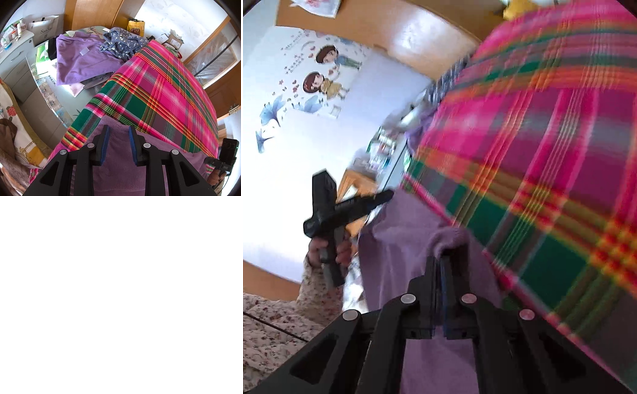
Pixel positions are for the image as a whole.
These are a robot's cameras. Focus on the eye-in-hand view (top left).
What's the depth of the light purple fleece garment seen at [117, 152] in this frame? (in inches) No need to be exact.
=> Its depth is about 5 inches.
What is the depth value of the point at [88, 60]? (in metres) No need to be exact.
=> The depth is 0.28 metres.
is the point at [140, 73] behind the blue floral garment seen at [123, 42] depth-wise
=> no
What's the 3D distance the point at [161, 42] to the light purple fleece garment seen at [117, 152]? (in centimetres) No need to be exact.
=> It comes to 126 centimetres.
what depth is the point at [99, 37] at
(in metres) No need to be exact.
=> 0.35 metres.
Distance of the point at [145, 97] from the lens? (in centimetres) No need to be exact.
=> 19 centimetres or so.
